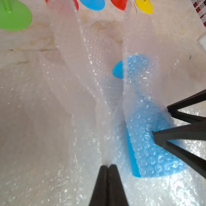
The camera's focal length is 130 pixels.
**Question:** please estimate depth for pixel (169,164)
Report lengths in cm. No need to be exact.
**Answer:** Approximately 16 cm

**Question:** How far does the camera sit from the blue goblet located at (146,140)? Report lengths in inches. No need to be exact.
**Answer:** Approximately 7 in

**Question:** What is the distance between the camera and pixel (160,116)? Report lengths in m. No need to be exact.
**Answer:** Approximately 0.18 m

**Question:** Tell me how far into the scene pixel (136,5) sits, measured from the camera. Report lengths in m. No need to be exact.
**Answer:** Approximately 0.41 m

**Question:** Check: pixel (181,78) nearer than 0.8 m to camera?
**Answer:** Yes

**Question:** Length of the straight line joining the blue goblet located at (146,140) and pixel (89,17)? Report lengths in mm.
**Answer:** Approximately 308 mm

